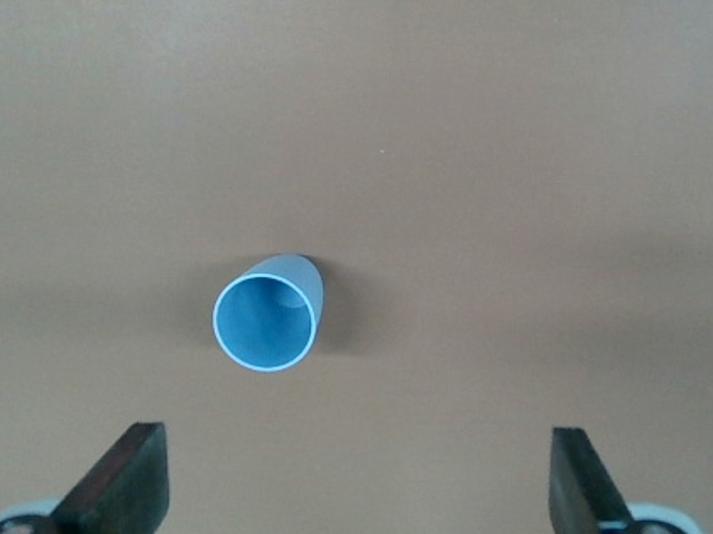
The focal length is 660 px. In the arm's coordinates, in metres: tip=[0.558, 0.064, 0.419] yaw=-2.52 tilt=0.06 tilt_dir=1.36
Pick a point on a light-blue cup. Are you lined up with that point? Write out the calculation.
Light-blue cup: pixel (266, 313)
Where the gripper would land: (410, 199)
Offset right in the image ≈ -0.126 m
Offset up in the image ≈ -0.094 m
Image right, in the arm's axes = (cos(yaw), sin(yaw)) = (cos(-2.52), sin(-2.52)) = (-0.813, -0.582)
Image up, in the arm's axes = (-sin(yaw), cos(yaw)) = (0.582, -0.813)
Move = offset right · image right + offset up · image up = -0.126 · (-0.813, -0.582) + (-0.094) · (0.582, -0.813) = (0.048, 0.150) m
Goal = tip + move = (0.558, 0.064) + (0.048, 0.150) = (0.606, 0.214) m
Distance to move = √(0.048² + 0.150²) = 0.157 m
Lined up (within 0.02 m)? 0.157 ≥ 0.02, so no
